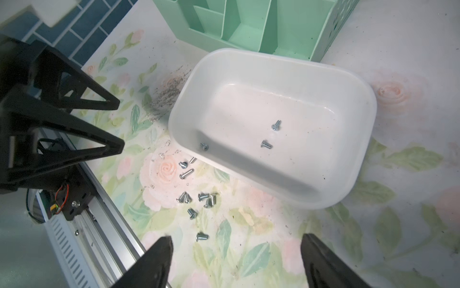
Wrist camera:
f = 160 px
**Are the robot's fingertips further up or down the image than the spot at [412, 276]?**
up

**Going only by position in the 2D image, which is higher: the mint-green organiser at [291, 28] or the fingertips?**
the mint-green organiser at [291, 28]

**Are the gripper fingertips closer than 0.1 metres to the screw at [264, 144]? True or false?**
false

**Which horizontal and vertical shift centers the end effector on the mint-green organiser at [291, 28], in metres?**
0.092 metres right; 0.132 metres up

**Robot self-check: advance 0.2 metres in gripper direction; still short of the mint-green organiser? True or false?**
true

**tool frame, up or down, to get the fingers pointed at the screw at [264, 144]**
down

